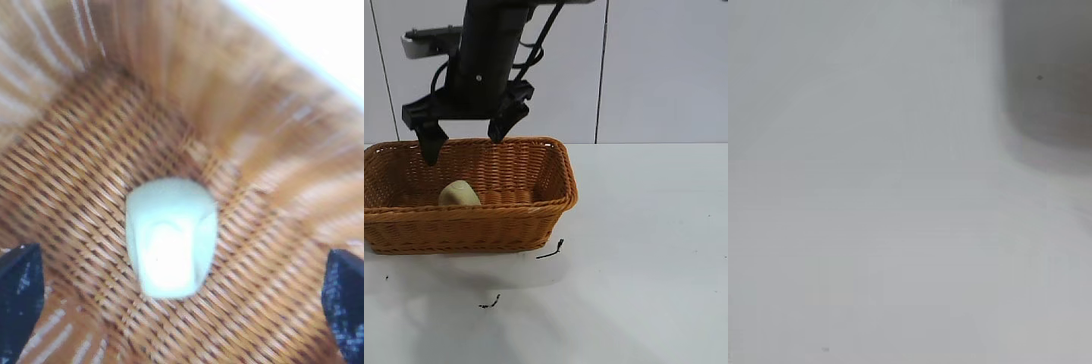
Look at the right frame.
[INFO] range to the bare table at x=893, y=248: 15.9 in
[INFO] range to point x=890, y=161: 17.3 in
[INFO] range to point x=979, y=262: 15.5 in
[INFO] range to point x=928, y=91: 18.6 in
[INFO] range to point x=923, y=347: 14.4 in
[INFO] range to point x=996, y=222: 16.1 in
